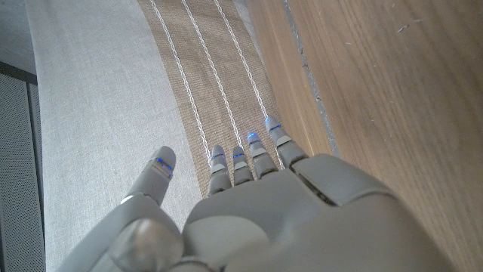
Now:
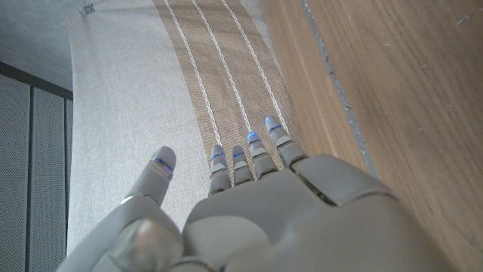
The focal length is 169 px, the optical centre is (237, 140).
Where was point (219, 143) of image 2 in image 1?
[201, 132]
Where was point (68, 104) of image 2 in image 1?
[32, 89]
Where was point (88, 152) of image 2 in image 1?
[61, 142]
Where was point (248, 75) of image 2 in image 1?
[230, 62]
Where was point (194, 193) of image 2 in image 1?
[177, 180]
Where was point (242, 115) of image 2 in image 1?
[224, 103]
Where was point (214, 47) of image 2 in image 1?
[194, 32]
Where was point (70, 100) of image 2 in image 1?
[34, 84]
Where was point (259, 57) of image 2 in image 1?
[240, 44]
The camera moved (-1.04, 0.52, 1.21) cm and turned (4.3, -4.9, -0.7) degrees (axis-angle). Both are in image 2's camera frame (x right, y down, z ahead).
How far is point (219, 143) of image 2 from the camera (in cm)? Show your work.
In image 1: (201, 132)
Lens distortion: small
Corrected for the turn = (201, 132) rotated by (-4.3, 4.9, 0.7) degrees = (216, 144)
Shift in x = 216 - 219 = -3 px, too small to triangulate
Estimated depth ≈ 54.0 cm
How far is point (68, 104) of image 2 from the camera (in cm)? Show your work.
In image 1: (32, 89)
Lens distortion: small
Corrected for the turn = (32, 89) rotated by (-4.3, 4.9, 0.7) degrees = (68, 104)
Shift in x = 68 - 68 = 0 px, too small to triangulate
Estimated depth ≈ 122.0 cm
